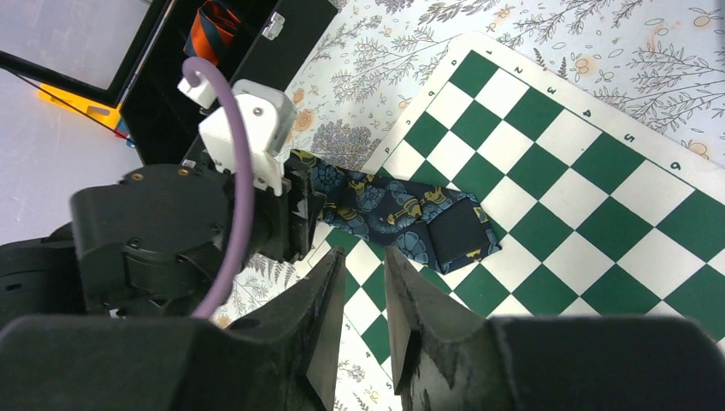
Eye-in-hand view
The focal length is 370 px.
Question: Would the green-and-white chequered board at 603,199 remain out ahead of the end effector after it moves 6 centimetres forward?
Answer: yes

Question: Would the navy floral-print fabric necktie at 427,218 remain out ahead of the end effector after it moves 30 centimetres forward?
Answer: no

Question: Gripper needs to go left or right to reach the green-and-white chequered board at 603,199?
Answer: right

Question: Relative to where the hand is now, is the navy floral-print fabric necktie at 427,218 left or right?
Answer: right

